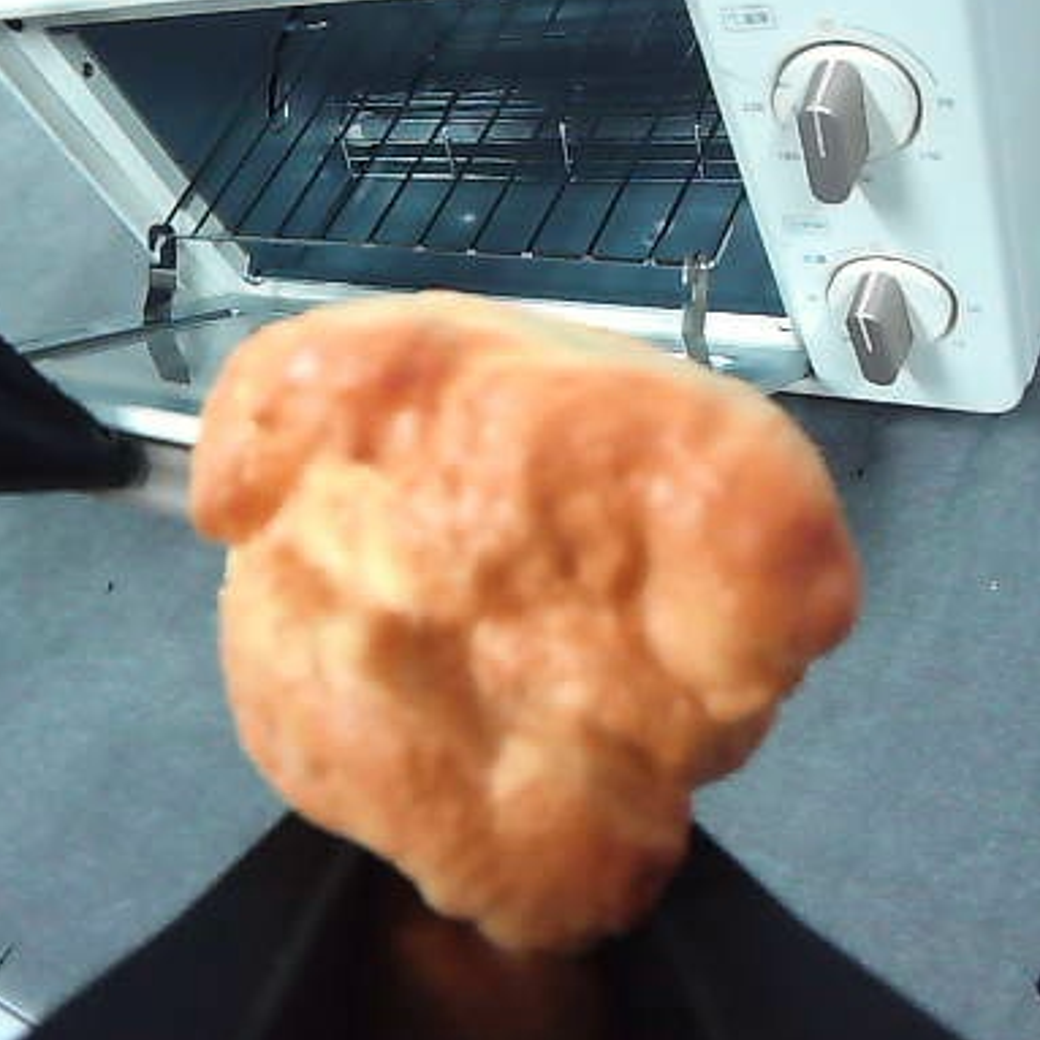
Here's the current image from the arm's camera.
### Which is farther from the spot the photo was taken from, the oven located at column 1000, row 1 or the golden-brown bread located at column 511, row 596? Tell me briefly.
The oven is further.

### how wide would u say the golden-brown bread located at column 511, row 596 is
Tell me briefly.
It's about 1.8 in across.

